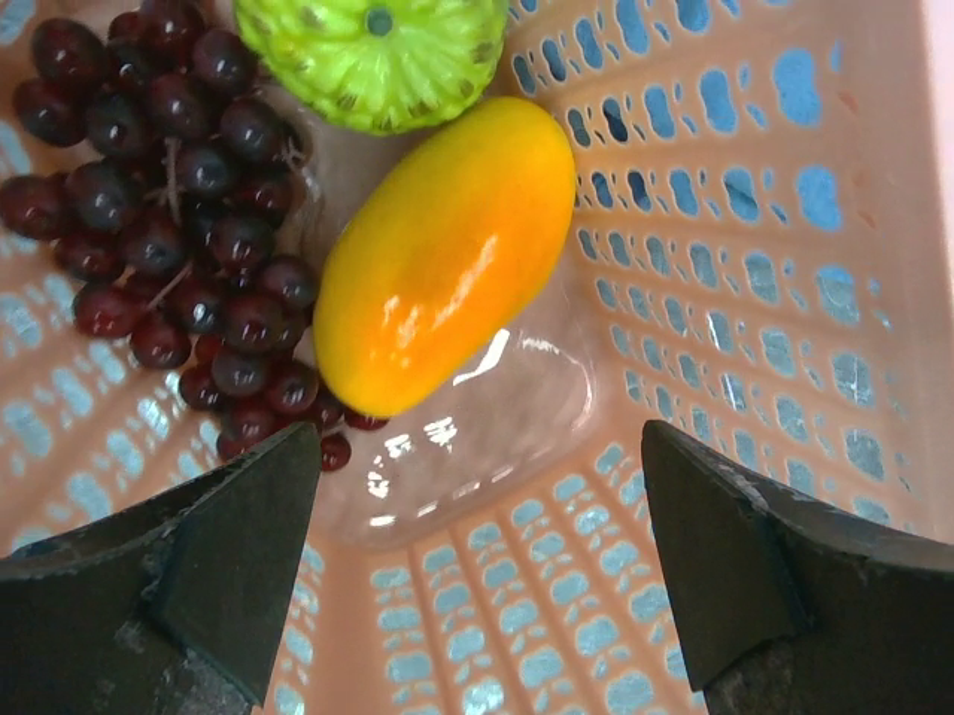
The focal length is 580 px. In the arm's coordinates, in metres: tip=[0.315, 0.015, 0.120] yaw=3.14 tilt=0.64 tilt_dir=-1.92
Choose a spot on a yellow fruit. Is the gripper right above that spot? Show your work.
Yellow fruit: at (455, 242)
Where the gripper would land: (440, 371)
Error right in the picture ≈ 0.004 m
Error up in the picture ≈ 0.044 m
Picture right, in the arm's axes = (cos(yaw), sin(yaw)) = (cos(3.14), sin(3.14)) = (-1.000, 0.002)
Picture up, in the arm's axes = (-sin(yaw), cos(yaw)) = (-0.002, -1.000)
Move = error right × picture right + error up × picture up = 0.004 × (-1.000, 0.002) + 0.044 × (-0.002, -1.000) = (-0.004, -0.044) m
New position = tip + move = (0.315, 0.015) + (-0.004, -0.044) = (0.311, -0.029) m
Length of the move = √((-0.004)² + (-0.044)²) = 0.044 m
Lined up (within 0.02 m)? 0.044 ≥ 0.02, so no
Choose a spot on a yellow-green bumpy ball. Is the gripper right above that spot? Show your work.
Yellow-green bumpy ball: at (379, 66)
Where the gripper would land: (440, 371)
Error right in the picture ≈ -0.017 m
Error up in the picture ≈ 0.092 m
Picture right, in the arm's axes = (cos(yaw), sin(yaw)) = (cos(3.14), sin(3.14)) = (-1.000, 0.002)
Picture up, in the arm's axes = (-sin(yaw), cos(yaw)) = (-0.002, -1.000)
Move = error right × picture right + error up × picture up = -0.017 × (-1.000, 0.002) + 0.092 × (-0.002, -1.000) = (0.017, -0.092) m
New position = tip + move = (0.315, 0.015) + (0.017, -0.092) = (0.332, -0.077) m
Length of the move = √(0.017² + (-0.092)²) = 0.094 m
Lined up (within 0.02 m)? 0.094 ≥ 0.02, so no
